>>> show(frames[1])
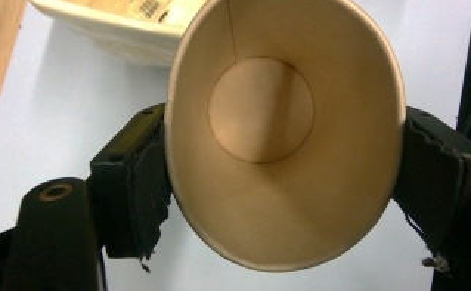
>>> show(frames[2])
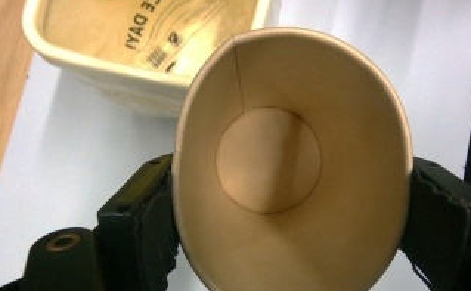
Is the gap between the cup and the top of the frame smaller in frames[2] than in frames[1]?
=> No
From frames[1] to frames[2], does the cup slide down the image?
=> Yes
